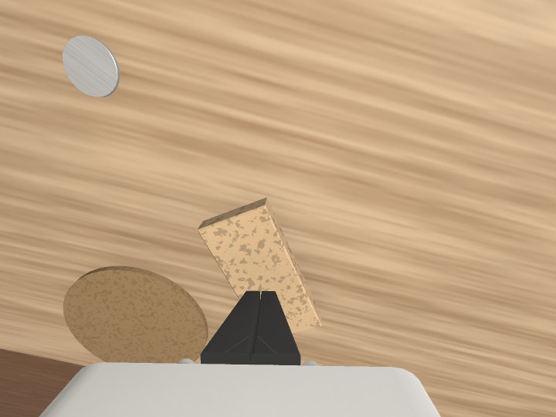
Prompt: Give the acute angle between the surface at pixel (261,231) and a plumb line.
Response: about 90 deg

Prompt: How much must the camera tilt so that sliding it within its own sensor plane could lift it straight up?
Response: about 66 deg

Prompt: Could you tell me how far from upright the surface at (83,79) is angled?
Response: about 90 deg

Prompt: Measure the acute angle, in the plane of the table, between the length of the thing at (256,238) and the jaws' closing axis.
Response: about 67 deg

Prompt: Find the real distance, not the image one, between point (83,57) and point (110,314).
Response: about 14.9 centimeters

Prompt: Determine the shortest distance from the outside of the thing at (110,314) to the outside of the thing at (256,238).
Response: about 3.3 centimeters

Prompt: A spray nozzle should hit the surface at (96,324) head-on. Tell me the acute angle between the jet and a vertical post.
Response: about 0 deg

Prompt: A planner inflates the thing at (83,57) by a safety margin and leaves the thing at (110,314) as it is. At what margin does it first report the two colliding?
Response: about 9.5 centimeters

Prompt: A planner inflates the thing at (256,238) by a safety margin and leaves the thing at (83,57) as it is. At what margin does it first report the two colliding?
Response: about 7.2 centimeters

